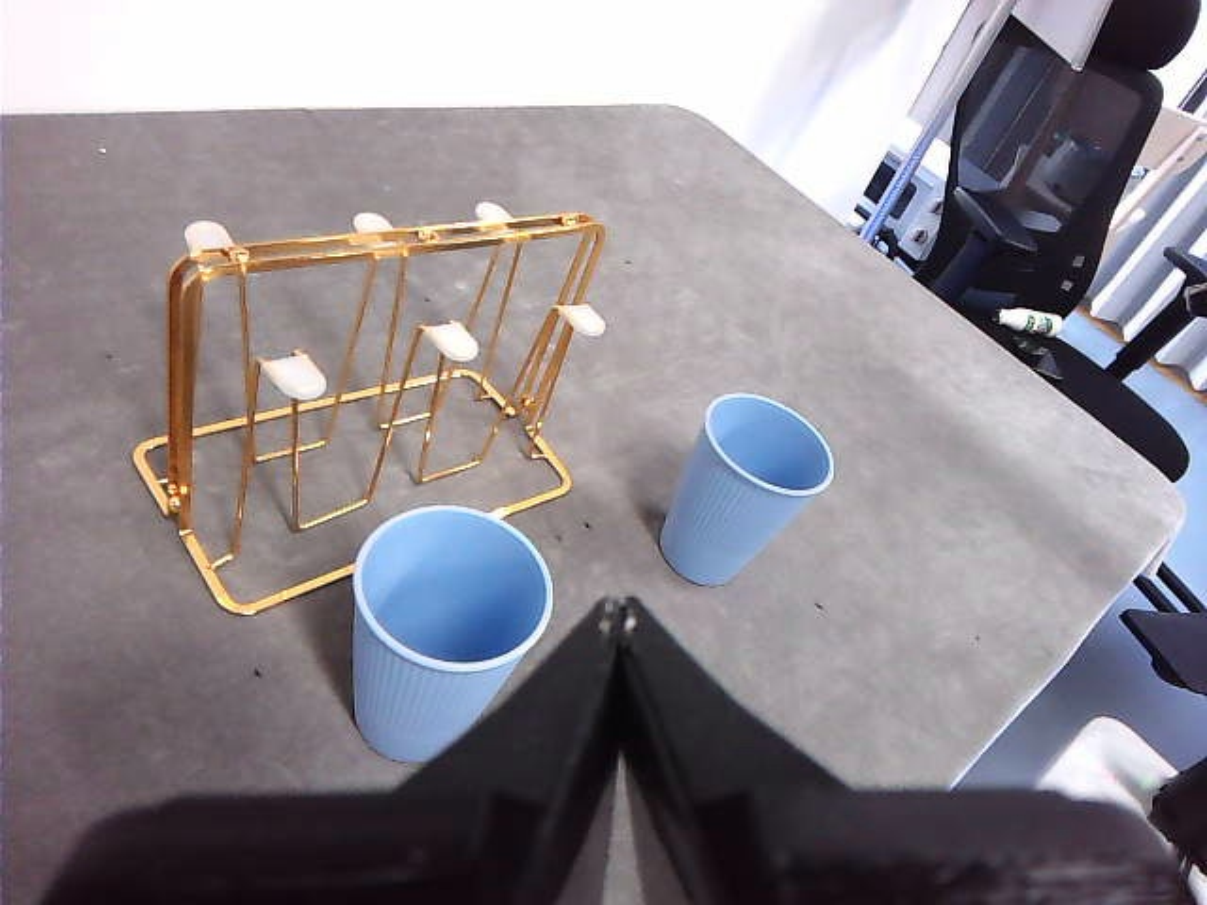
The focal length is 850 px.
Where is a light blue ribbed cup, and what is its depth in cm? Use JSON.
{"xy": [736, 504], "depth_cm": 48.9}
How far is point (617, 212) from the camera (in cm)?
87.1
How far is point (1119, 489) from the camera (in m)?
0.816
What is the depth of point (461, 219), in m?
0.759
